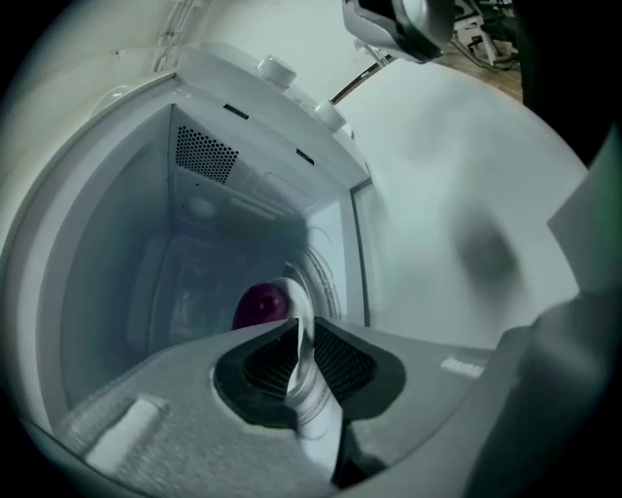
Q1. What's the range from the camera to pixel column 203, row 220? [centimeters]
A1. 18.8

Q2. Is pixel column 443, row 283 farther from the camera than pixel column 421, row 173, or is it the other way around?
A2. pixel column 421, row 173

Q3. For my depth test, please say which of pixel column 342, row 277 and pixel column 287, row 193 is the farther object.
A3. pixel column 287, row 193

